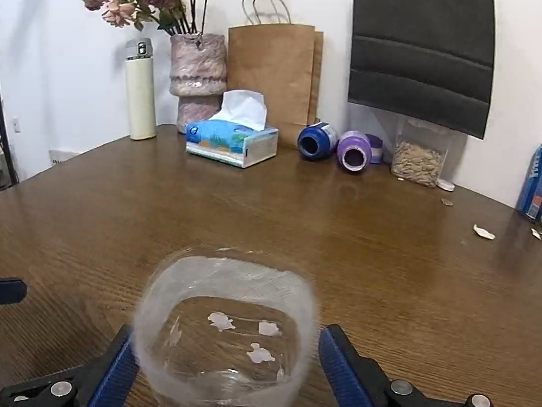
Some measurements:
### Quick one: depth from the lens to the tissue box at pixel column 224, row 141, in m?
0.469 meters

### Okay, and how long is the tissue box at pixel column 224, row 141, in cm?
16.5 centimeters

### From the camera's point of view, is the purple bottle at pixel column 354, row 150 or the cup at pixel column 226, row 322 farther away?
the purple bottle

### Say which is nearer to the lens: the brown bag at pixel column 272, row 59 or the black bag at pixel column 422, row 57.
the black bag

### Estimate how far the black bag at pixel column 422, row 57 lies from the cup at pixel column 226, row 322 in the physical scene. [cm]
49.6 centimeters

